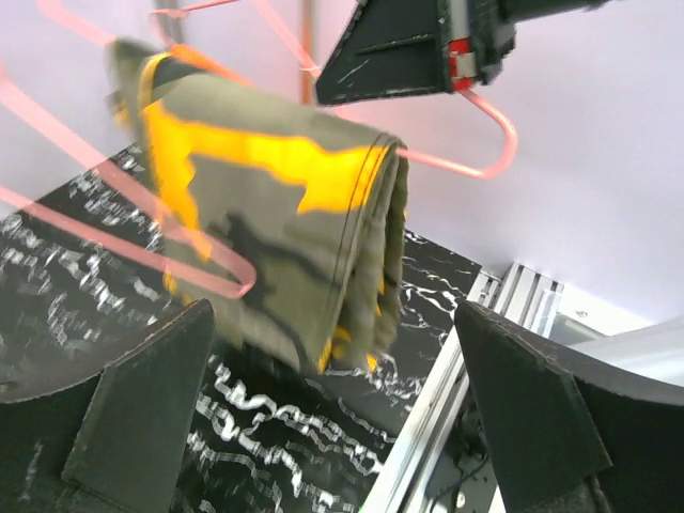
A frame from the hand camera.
* **viewer distance to the spot at pixel (399, 347):** 0.59 meters.
* **camera-to-spot at pixel (241, 297) distance:** 0.37 meters.
* **closer to viewer the spot at pixel (212, 203) vs the spot at pixel (338, 127):** The spot at pixel (338, 127).
* **farther one between the spot at pixel (345, 445) and the spot at pixel (531, 170):** The spot at pixel (531, 170).
* **the spot at pixel (503, 342) range from camera:** 0.11 meters.
* **straight-line distance the spot at pixel (531, 170) to the spot at pixel (503, 342):** 0.55 meters.
* **d(the spot at pixel (212, 203), the spot at pixel (345, 445)):** 0.34 meters.
